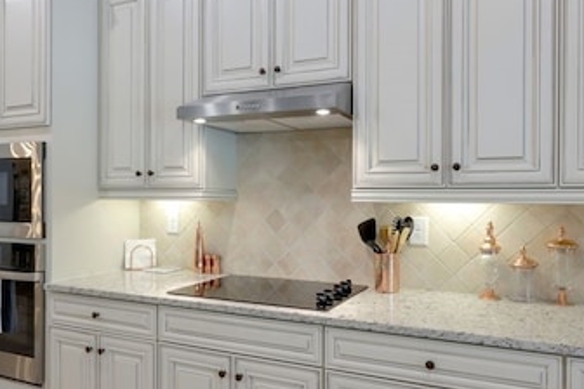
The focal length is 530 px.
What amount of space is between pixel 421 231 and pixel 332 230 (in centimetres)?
44

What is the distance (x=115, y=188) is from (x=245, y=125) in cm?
80

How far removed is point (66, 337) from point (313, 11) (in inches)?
74.3

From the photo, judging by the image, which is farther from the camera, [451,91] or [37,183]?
[37,183]

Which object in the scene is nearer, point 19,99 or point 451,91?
point 451,91

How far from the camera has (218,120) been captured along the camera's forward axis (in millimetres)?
2428

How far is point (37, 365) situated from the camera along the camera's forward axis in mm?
2636

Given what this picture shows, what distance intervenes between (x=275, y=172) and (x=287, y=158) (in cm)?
10

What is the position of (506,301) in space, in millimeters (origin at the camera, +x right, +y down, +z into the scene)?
(875, 436, 2141)

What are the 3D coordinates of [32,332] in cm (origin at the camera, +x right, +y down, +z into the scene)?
(-128, 69, 266)

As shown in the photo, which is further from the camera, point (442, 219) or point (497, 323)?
point (442, 219)

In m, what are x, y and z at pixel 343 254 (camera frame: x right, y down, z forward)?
(0.25, 0.29, 2.58)

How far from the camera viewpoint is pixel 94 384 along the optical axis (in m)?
2.46

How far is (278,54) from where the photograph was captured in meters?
2.37

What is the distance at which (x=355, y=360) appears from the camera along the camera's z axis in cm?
188

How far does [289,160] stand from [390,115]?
73 centimetres

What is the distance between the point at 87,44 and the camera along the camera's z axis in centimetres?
283

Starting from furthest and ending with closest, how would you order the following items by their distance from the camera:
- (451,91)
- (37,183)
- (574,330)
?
(37,183) > (451,91) > (574,330)

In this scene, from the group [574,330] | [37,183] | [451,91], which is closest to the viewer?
[574,330]

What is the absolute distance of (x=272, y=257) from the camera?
2.76 m

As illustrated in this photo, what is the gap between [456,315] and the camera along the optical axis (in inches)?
75.2

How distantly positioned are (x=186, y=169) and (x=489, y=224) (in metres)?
1.43

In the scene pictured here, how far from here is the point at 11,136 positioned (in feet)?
9.12
